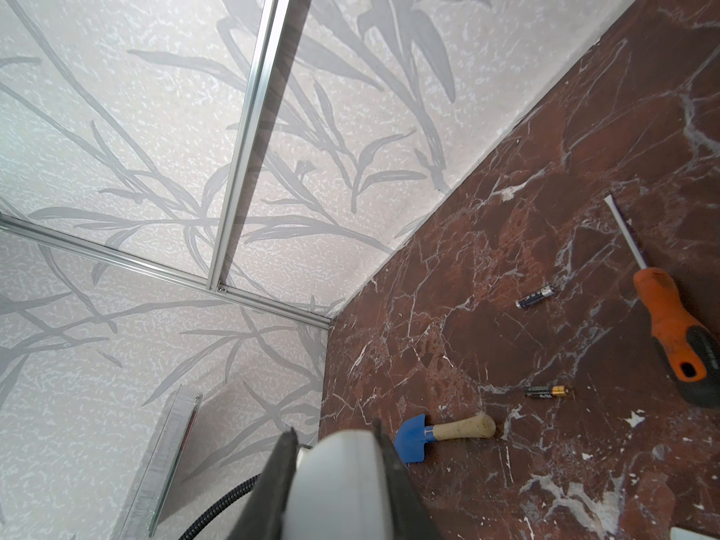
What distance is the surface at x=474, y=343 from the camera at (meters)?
I'd estimate 0.44 meters.
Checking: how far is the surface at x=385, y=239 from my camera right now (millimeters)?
Roughly 753 millimeters.
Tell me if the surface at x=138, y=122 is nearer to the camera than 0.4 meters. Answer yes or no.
no
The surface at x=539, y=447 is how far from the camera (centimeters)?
The camera is 32 centimeters from the surface at x=539, y=447.
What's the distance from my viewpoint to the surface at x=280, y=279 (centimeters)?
That's 89 centimeters.
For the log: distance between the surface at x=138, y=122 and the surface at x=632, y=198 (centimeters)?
The distance is about 74 centimeters.
